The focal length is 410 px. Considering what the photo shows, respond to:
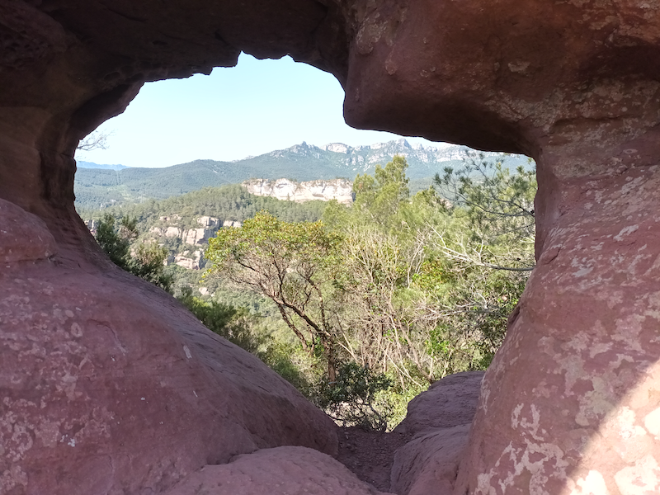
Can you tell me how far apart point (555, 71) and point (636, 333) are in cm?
168

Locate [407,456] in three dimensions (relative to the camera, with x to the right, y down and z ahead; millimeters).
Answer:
(707, 1896, 3738)

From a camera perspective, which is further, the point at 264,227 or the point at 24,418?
the point at 264,227

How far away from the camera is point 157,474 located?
2053 mm

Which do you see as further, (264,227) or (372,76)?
(264,227)

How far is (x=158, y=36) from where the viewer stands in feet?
13.7

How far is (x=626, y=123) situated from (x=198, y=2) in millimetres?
3544

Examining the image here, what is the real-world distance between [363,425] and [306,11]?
5200 mm

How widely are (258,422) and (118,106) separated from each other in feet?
13.8

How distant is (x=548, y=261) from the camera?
7.22ft

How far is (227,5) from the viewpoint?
375cm

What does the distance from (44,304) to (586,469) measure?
104 inches

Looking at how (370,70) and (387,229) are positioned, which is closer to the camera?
(370,70)

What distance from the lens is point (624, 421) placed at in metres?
1.56

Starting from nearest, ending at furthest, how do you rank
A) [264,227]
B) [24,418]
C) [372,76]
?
[24,418] < [372,76] < [264,227]

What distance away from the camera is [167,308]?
483 centimetres

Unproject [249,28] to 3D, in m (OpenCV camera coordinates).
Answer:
(-0.79, -2.16, 4.06)

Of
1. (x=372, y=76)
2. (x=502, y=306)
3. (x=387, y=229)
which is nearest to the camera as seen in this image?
(x=372, y=76)

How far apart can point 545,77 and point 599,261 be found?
4.30ft

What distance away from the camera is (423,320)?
9.49 meters

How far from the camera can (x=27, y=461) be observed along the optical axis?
1812 millimetres

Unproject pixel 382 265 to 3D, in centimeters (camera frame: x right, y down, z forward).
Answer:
(138, 47, 1089)

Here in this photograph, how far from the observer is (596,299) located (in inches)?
71.9
